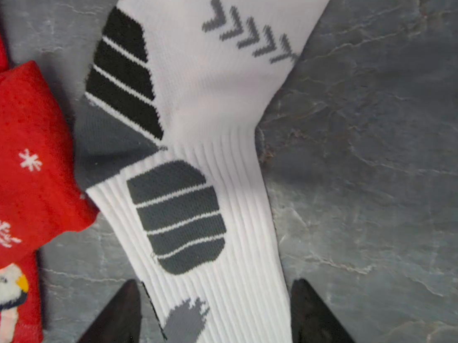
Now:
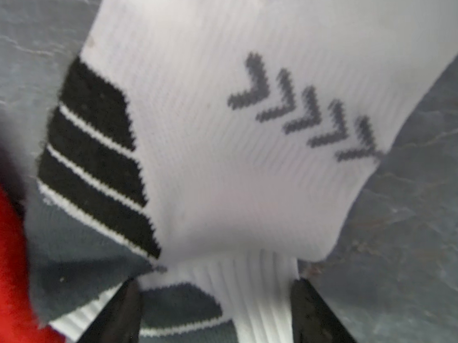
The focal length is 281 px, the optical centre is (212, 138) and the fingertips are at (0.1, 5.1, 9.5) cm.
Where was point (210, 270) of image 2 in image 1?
[196, 151]
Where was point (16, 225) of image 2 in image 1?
[68, 128]
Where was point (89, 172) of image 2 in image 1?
[119, 78]
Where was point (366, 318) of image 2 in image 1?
[307, 190]
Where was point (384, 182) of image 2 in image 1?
[305, 84]
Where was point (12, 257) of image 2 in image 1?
[65, 146]
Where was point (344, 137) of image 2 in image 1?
[273, 49]
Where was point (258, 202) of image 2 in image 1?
[224, 97]
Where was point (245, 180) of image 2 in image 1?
[215, 81]
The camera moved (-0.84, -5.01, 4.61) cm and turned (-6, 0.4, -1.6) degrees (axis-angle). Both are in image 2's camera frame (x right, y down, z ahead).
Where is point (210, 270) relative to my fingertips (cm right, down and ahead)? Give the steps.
Match in image 1: (196, 151)
Lens distortion: small
Without the rotation = (196, 151) rotated by (6, -0.4, 1.6) degrees = (194, 121)
Parallax in y = 121 − 270 = -149 px
Pixels from centre = 121 − 138 = -17 px
Depth = (focal length × move down − pixels from centre × move ahead) ÷ parallax = (281 × (-5.01) − (-17) × 4.61) ÷ (-149) = (-1407.81 − (-78.37)) ÷ (-149) = -1329.44 ÷ (-149) = 8.9 cm
Right of the camera ≈ -0.1 cm
Down from the camera ≈ 3.9 cm
Offset = (right, down, depth) − fingertips = (-0.1, 3.9, 8.9) − (0.1, 5.1, 9.5) = (-0.2, -1.2, -0.6) cm
Between the fingers? maybe
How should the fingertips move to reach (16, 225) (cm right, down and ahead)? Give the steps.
Match in image 1: (68, 128)
Lens distortion: small
Without the rotation = (68, 128) rotated by (6, -0.4, 1.6) degrees = (65, 94)
Parallax in y = 94 − 225 = -131 px
Pixels from centre = 94 − 138 = -44 px
Depth = (focal length × move down − pixels from centre × move ahead) ÷ parallax = (281 × (-5.01) − (-44) × 4.61) ÷ (-131) = (-1407.81 − (-202.84)) ÷ (-131) = -1204.97 ÷ (-131) = 9.2 cm
Right of the camera ≈ -6.5 cm
Down from the camera ≈ 2.7 cm
Offset = (right, down, depth) − fingertips = (-6.5, 2.7, 9.2) − (0.1, 5.1, 9.5) = (-6.6, -2.4, -0.3) cm
Between the fingers? no
